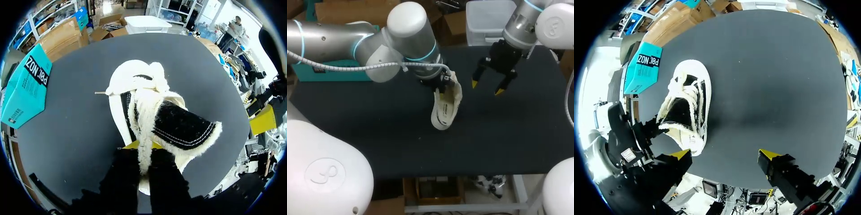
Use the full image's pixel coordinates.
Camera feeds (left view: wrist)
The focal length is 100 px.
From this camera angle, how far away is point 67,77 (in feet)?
0.749

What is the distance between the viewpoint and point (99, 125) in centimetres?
19.5

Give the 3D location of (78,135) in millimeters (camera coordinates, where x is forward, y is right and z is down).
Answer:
(178, -156, 71)

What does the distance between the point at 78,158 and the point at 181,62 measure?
1.412ft

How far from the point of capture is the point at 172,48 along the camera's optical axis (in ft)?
1.088

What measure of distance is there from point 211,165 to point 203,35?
2.675 meters

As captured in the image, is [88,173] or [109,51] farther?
[109,51]

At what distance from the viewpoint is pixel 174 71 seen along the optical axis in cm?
28.0

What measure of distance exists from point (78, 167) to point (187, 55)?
1.717ft

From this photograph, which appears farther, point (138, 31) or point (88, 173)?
point (138, 31)

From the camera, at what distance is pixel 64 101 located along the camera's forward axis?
0.657 ft

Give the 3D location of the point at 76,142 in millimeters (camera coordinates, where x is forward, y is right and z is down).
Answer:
(170, -162, 89)

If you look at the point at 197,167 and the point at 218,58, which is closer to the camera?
the point at 197,167

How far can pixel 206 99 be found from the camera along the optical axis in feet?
0.848

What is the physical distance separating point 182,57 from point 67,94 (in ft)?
1.364

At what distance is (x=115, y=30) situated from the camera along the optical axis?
1.058 metres

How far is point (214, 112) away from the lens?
247 mm
